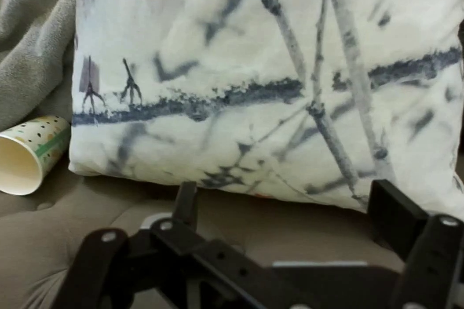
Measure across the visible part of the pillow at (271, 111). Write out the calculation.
Physical size: about 36.3 cm
Edges: (73, 111), (462, 111)
Size in pixels = 462 - 73 = 389 px
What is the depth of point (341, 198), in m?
0.275
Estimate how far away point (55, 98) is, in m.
0.475
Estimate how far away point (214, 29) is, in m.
0.259
